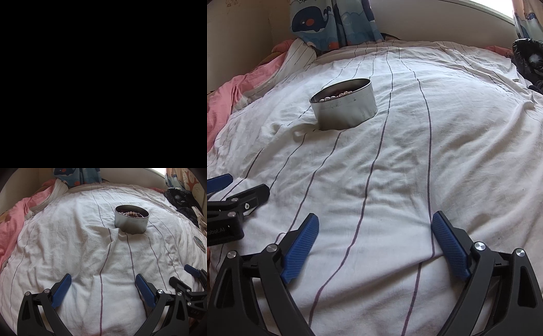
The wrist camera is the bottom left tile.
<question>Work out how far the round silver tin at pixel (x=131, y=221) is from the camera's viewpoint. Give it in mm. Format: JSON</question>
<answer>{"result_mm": 166}</answer>
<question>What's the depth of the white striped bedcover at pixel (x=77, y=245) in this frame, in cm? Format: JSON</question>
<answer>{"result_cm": 14.0}</answer>
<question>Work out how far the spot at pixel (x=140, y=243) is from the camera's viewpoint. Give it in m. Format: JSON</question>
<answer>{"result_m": 0.157}</answer>
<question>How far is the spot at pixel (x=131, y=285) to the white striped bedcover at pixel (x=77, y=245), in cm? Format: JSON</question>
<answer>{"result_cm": 11.3}</answer>
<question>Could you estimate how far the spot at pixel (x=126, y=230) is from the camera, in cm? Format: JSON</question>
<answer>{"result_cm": 18.8}</answer>
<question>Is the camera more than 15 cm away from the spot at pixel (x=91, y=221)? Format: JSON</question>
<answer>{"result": true}</answer>
